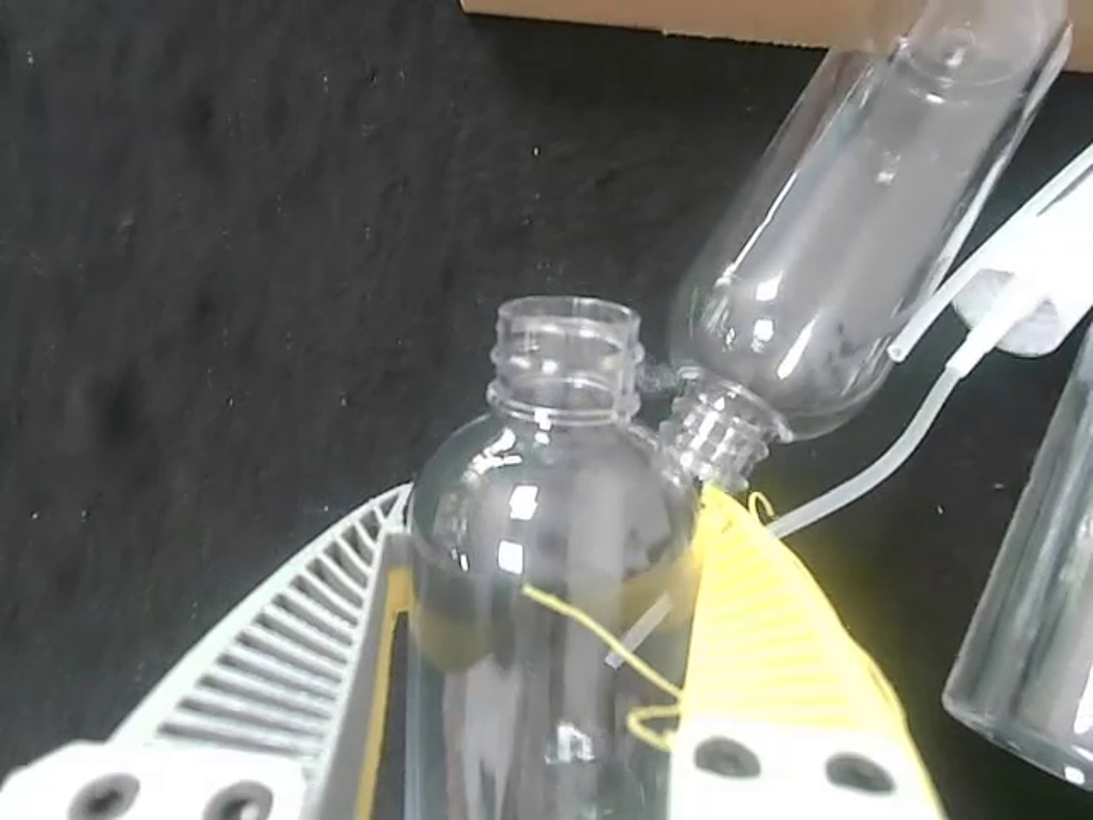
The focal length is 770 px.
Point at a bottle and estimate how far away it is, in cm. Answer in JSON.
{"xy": [555, 496], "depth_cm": 10.7}
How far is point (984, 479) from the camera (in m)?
0.16
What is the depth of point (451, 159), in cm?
18.6
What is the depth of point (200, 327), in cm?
18.3
